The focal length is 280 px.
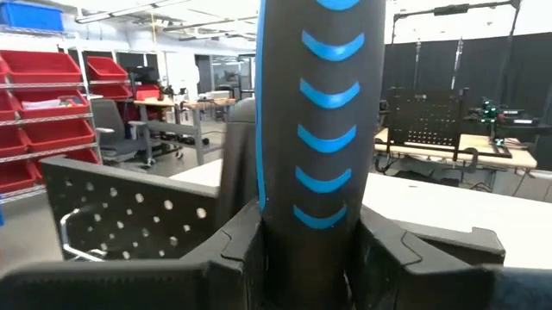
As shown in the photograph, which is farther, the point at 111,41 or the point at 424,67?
the point at 111,41

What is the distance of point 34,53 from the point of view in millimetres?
2629

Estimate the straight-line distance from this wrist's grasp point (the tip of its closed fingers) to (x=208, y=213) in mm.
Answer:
74

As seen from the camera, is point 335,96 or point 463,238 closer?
point 335,96

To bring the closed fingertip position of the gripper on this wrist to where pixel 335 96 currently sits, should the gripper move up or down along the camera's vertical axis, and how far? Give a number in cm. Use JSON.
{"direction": "up", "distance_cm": 3.2}

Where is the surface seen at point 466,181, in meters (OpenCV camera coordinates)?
(1.493, 0.195, 2.177)

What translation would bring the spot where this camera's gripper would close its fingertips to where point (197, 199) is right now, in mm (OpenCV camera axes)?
(-57, 6, 53)

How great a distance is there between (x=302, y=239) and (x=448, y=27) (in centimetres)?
358.3

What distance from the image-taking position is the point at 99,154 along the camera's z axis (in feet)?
10.295

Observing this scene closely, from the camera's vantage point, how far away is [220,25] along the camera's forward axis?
4700mm

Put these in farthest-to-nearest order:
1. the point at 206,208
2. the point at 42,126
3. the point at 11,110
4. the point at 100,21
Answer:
1. the point at 100,21
2. the point at 42,126
3. the point at 11,110
4. the point at 206,208

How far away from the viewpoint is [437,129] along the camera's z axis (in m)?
1.997

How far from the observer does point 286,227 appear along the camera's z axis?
77 mm

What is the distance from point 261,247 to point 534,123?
283.2cm

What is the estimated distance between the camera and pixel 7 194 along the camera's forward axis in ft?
8.208

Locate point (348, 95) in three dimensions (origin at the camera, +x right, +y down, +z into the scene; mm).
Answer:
(17, -14, 64)

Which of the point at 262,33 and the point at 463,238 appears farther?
the point at 463,238

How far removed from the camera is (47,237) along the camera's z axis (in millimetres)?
2226

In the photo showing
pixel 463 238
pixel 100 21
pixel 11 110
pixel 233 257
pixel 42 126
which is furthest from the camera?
pixel 100 21

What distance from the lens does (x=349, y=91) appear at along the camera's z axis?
64 mm

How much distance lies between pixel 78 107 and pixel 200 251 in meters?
3.476

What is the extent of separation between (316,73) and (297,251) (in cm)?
4.8

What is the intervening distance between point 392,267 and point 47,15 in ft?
11.398

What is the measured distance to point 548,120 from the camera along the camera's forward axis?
209.4 centimetres

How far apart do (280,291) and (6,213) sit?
3561mm

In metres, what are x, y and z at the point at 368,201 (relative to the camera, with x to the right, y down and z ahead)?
(0.396, 0.192, 1.198)

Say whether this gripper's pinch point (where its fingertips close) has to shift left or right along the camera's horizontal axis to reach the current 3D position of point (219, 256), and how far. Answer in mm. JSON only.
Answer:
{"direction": "left", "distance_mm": 23}
